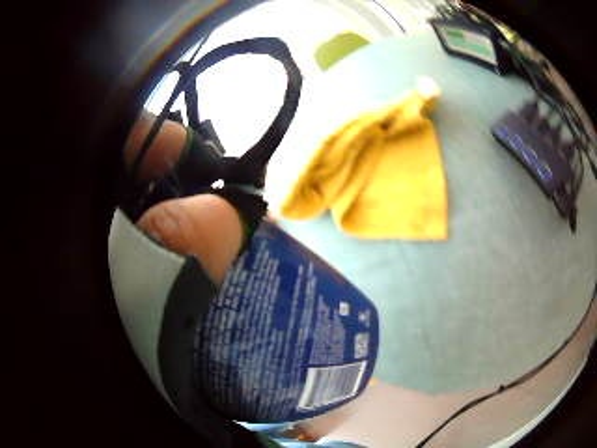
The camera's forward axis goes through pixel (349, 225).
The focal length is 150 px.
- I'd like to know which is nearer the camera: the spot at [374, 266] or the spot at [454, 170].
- Of the spot at [454, 170] and the spot at [374, 266], the one nearer the lens is the spot at [454, 170].
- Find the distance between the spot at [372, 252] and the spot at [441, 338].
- The segment joining the spot at [372, 252] and the spot at [441, 338] has a length of 12.8 centimeters.
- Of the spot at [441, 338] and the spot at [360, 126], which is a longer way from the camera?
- Comparing the spot at [360, 126] and the spot at [441, 338], the more distant object is the spot at [360, 126].
